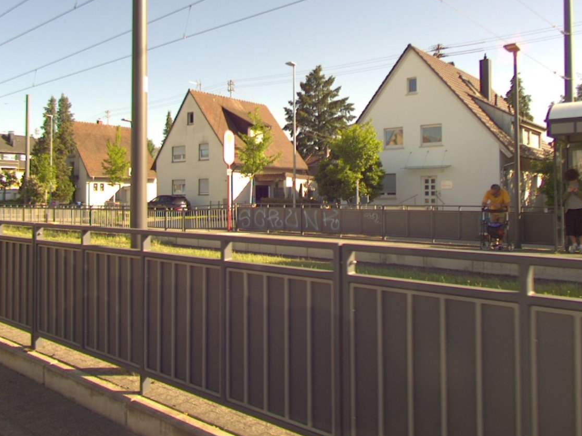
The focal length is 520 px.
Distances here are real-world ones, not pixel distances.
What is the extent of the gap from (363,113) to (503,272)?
72.3ft

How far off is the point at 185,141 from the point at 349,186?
62.8ft

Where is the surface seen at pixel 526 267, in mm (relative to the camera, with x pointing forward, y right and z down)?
(9907, 4277, 862)

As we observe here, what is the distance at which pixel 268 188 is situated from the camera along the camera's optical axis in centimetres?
3704

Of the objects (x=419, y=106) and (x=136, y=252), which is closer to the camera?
(x=136, y=252)

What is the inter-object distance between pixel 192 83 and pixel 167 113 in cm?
3634

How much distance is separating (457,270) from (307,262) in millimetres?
2936

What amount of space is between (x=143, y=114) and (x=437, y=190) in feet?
88.9

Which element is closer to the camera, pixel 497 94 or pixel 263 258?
pixel 263 258

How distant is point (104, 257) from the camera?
12112 millimetres

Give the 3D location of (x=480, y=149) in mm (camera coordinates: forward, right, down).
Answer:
(27324, 9707, -3445)

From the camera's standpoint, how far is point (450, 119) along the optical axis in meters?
28.2

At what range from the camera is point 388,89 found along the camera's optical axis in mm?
30231

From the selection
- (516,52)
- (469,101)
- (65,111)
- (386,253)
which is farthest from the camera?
(65,111)

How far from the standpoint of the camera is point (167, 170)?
42.6m

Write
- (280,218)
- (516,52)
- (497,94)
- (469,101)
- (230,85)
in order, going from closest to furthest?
1. (516,52)
2. (280,218)
3. (469,101)
4. (497,94)
5. (230,85)

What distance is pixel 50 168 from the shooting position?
3979 centimetres

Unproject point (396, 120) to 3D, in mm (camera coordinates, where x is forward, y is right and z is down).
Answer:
(30044, 6034, -5472)

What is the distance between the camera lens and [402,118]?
2980cm

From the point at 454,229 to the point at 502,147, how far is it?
15.1m

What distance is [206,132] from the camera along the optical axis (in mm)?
39574

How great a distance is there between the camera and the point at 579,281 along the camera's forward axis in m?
9.23
